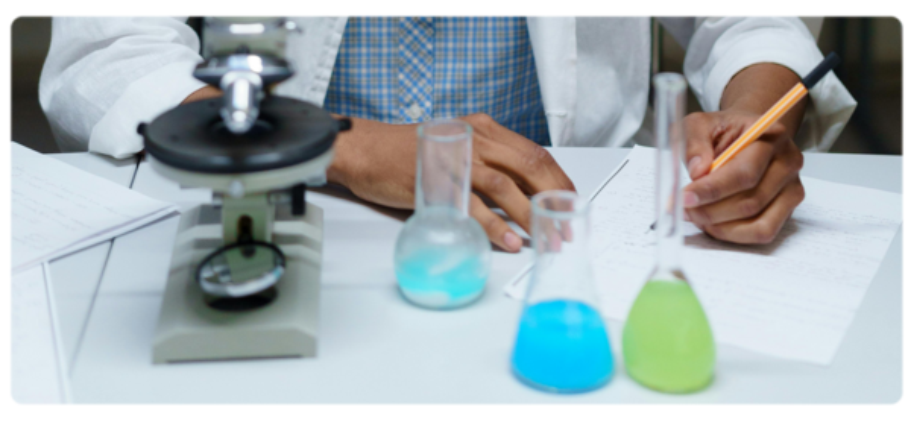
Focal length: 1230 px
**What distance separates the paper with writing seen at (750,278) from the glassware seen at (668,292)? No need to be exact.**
approx. 19 centimeters

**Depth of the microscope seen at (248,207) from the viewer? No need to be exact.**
approx. 84 centimeters

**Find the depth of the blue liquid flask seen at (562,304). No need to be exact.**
approx. 77 centimeters

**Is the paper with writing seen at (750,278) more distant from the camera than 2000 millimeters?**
nope

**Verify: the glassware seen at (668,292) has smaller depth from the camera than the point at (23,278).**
yep

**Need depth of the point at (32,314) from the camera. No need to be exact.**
approx. 87 centimeters

